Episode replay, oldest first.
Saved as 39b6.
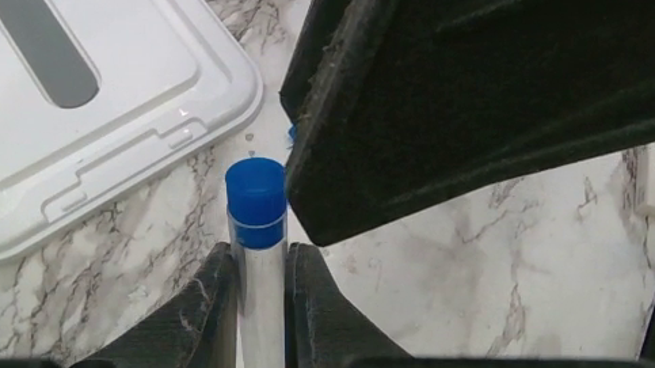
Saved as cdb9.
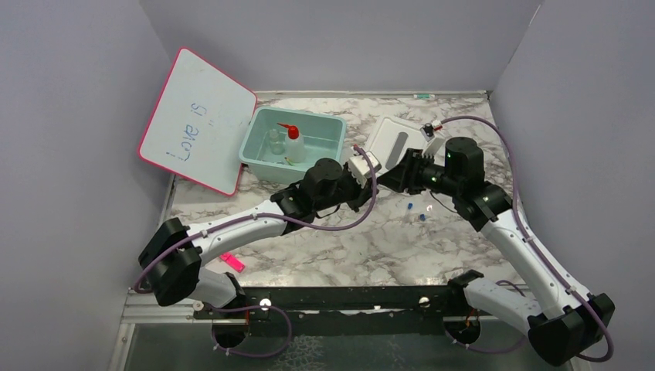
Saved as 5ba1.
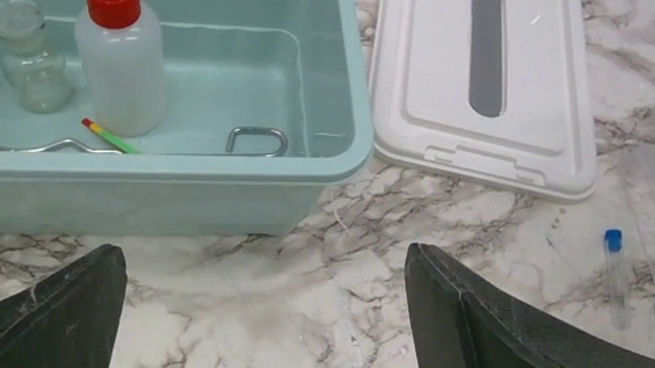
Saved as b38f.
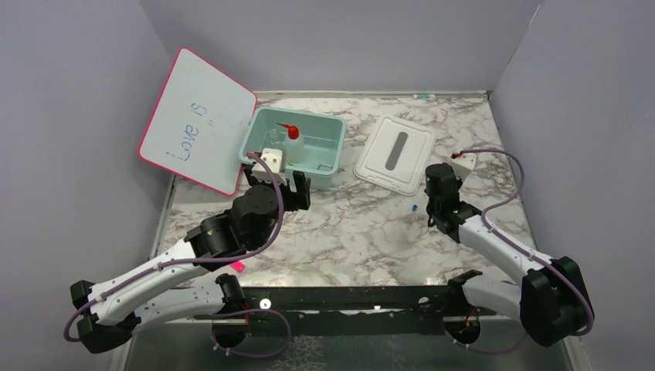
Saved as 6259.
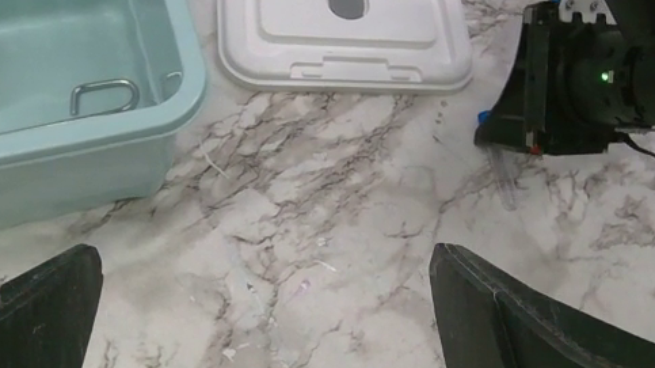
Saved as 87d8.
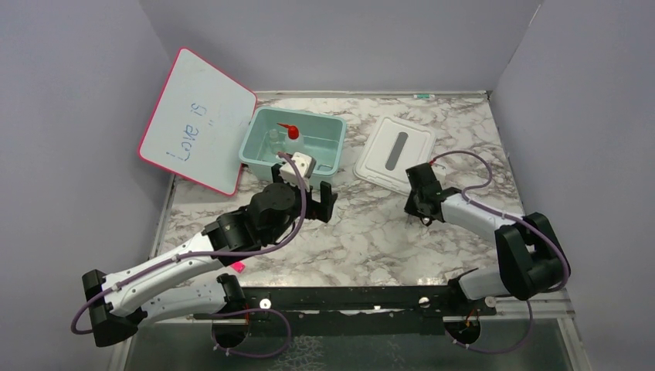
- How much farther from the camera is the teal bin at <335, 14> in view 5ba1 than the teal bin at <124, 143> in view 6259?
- 112 mm
